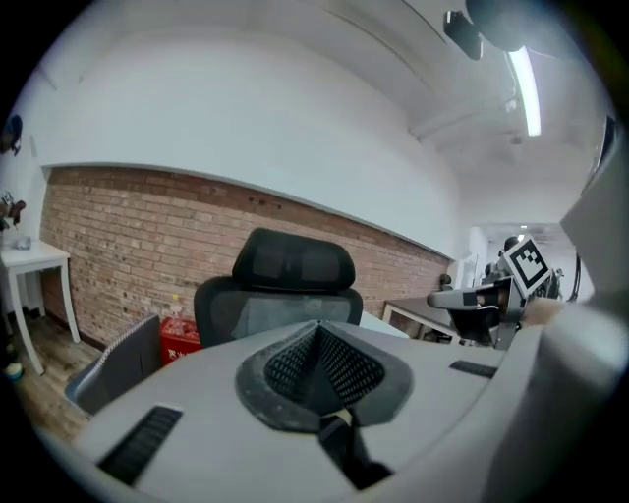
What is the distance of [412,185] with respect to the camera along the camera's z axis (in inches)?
50.61

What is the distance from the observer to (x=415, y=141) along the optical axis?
51.09 inches

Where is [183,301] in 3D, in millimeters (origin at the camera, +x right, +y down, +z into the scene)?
(-797, 317, 712)

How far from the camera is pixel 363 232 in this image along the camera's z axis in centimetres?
121.1

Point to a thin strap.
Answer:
[343,454]

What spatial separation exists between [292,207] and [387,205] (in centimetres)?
79.3

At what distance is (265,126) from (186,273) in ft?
3.283

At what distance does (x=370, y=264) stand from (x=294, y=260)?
3.413ft

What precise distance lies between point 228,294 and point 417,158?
2.040 meters

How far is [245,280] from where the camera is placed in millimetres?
329

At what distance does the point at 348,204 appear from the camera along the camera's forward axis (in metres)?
0.986

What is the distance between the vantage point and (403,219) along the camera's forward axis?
4.090 feet

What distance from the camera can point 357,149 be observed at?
983 millimetres

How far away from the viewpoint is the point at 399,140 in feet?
3.872

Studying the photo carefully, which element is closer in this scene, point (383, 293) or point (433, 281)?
point (383, 293)

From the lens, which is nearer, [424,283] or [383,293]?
[383,293]

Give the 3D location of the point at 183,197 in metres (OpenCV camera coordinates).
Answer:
(-0.763, -0.304, 0.681)

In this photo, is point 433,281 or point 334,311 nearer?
point 334,311
